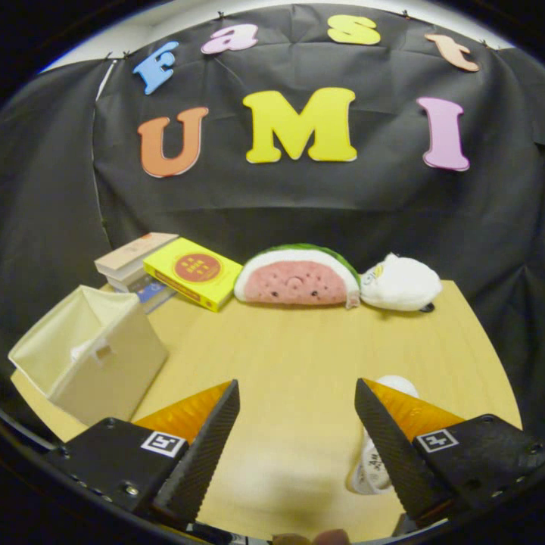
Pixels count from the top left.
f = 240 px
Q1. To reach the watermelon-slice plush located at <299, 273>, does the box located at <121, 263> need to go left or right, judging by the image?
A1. right

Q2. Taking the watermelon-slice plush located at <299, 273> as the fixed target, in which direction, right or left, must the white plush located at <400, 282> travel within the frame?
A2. left

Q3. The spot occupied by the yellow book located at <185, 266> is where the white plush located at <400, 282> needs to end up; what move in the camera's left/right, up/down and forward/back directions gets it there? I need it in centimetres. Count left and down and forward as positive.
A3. 51.8, -4.7, 10.6

